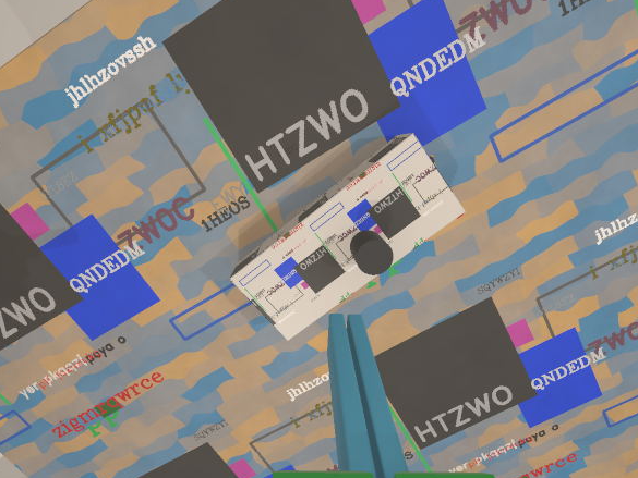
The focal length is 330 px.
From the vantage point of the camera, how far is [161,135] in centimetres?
30.4

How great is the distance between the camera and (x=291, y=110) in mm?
306

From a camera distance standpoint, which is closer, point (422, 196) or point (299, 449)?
point (422, 196)

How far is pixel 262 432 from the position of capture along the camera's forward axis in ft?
1.30

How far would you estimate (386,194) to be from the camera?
0.28m

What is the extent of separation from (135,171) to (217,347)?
203mm

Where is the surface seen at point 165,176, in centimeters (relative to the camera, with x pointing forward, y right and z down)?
(31.4, -14.7, -5.9)

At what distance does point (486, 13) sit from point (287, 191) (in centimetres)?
23.1

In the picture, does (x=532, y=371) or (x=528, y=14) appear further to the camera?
(x=532, y=371)

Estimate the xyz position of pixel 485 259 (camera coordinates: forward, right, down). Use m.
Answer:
(0.355, 0.175, 0.022)

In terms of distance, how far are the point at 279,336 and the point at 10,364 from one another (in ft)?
0.99

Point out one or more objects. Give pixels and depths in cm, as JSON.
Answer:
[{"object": "cylinder", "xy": [371, 253], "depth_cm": 26.1}, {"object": "box", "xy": [326, 233], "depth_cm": 28.8}]

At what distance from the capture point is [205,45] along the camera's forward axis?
11.33 inches

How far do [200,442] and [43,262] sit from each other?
272mm

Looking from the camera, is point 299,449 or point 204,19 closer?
point 204,19

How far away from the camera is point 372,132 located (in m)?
0.32

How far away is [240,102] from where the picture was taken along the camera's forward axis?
0.988ft

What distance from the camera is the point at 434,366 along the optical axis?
1.265 feet
